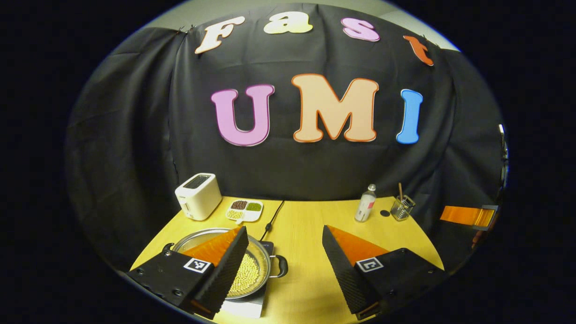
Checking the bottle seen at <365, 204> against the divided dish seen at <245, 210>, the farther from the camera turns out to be the divided dish.
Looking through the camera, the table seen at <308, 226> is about 0.54 meters away.
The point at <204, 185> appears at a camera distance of 0.56 meters.
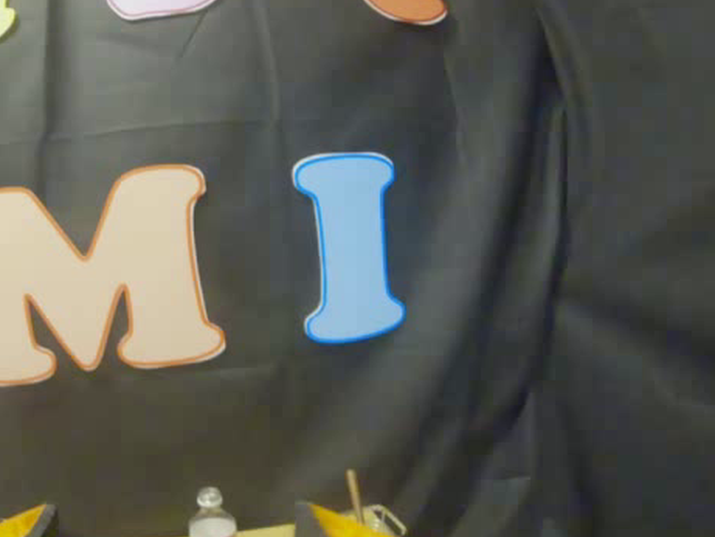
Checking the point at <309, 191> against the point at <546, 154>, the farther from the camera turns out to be the point at <546, 154>.
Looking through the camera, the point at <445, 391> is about 0.91 meters away.
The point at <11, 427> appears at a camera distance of 0.59 meters.
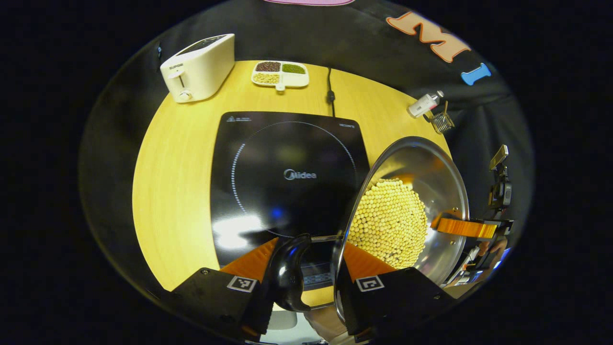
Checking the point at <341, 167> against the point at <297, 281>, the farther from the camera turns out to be the point at <341, 167>.
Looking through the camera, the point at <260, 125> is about 0.23 meters away.
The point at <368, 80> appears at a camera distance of 0.45 meters.
